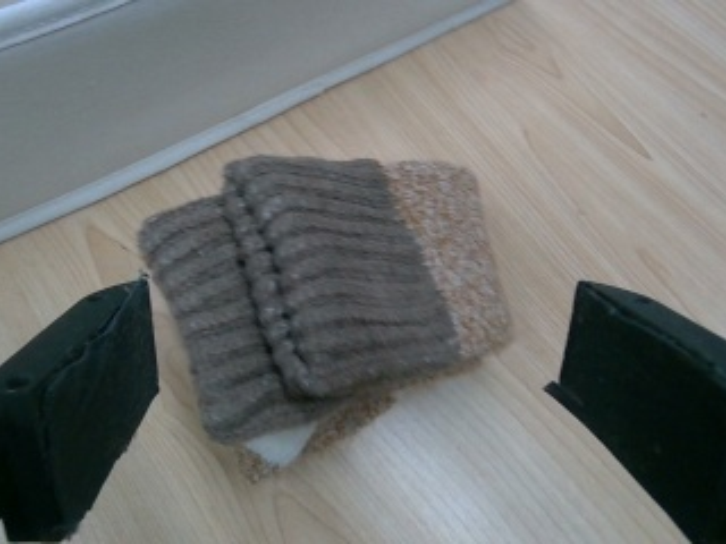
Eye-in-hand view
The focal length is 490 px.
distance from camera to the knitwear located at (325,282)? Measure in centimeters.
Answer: The depth is 15.1cm.
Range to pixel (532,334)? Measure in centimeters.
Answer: That's 24.9cm.
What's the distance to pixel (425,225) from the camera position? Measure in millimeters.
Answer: About 196mm.
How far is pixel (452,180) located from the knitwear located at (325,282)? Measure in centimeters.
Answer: ~8.8cm
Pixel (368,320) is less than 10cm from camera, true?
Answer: nope
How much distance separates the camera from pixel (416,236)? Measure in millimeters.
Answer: About 193mm.
